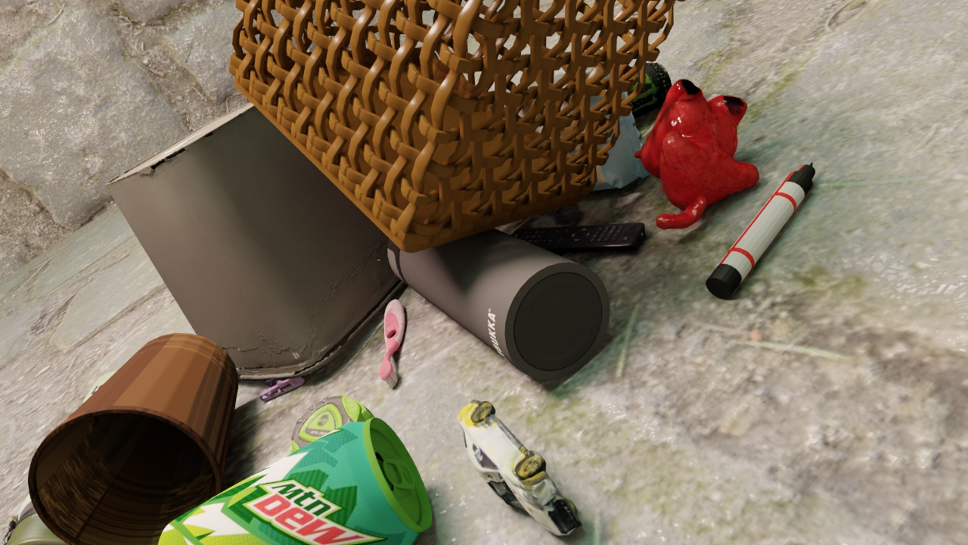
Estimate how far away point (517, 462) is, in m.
0.38
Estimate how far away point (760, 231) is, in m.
0.48
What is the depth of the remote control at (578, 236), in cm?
60.8
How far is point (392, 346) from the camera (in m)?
0.62
